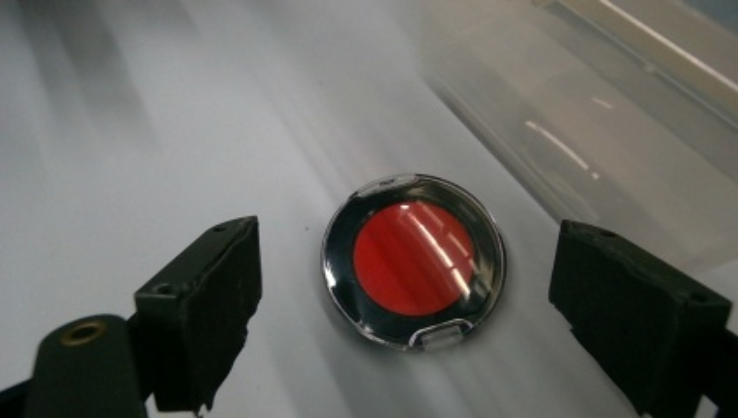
Checking: how far is the spot at 662,25 from my camera right now, in centimetres? Just the number.
Answer:
17.8
Locate the round compact with one point. (Use 'not visible' if it's out of view.)
Answer:
415,272
Compute the norm of the vector from the spot at 630,154 to the spot at 409,21. Report lengths in centimetres. Just the number.
Answer:
11.8
